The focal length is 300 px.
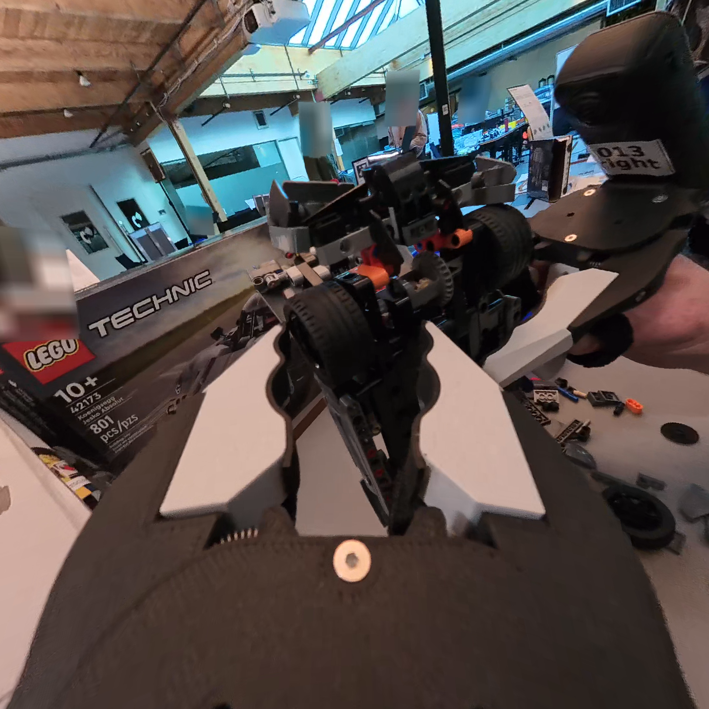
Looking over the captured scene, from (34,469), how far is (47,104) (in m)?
6.795

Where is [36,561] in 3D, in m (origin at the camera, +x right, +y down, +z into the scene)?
(-0.178, 0.116, 0.166)

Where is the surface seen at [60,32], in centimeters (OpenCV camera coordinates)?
(-343.1, -375.4, 347.0)

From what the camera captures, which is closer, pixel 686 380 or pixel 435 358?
pixel 435 358

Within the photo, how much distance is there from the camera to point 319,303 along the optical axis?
0.120 metres

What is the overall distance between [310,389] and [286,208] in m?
0.375

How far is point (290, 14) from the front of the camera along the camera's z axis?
329.0 centimetres

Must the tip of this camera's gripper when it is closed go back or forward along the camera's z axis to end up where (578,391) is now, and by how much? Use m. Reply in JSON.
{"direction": "forward", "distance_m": 0.186}

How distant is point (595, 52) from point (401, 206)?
0.386ft

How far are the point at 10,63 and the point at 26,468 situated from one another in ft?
19.701

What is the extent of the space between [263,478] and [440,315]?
0.120 m

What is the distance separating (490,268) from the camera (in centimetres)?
15.3

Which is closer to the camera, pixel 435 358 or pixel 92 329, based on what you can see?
pixel 435 358

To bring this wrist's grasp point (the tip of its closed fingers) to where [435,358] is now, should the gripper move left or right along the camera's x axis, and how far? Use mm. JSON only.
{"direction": "right", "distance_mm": 29}

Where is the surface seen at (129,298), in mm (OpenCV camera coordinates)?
(-209, -52, 276)

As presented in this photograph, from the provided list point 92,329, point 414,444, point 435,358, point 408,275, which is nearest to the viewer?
point 414,444

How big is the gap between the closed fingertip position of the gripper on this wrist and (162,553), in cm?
11.6

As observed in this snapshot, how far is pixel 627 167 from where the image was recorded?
0.173 m

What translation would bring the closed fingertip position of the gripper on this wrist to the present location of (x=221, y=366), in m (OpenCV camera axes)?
(-0.158, 0.030, 0.201)

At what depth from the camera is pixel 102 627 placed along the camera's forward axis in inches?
1.78

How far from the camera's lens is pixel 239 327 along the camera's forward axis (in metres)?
0.363

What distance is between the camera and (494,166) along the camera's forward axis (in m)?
0.146

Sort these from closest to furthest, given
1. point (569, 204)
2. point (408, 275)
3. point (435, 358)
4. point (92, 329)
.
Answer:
point (435, 358) → point (408, 275) → point (569, 204) → point (92, 329)

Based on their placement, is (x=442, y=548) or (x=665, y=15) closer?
(x=442, y=548)

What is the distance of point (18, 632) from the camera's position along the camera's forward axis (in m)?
0.143

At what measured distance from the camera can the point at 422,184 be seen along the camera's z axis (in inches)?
4.80

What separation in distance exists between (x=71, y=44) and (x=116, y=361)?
6.110m
